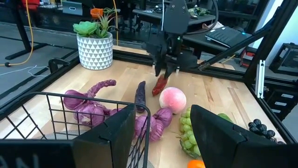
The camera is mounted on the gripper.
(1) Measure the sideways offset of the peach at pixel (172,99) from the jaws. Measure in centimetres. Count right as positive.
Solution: 4.9
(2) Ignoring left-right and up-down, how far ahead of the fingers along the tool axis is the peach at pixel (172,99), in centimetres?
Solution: 27.8
